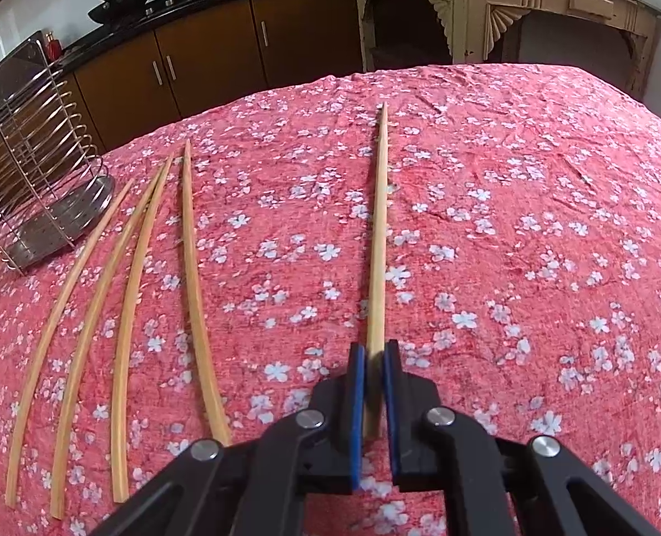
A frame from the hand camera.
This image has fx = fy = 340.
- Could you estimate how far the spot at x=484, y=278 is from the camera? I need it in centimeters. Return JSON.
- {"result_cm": 14.4}
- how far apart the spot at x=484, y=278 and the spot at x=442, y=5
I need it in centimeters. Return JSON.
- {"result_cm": 70.1}
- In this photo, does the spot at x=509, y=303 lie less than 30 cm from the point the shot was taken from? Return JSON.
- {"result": true}
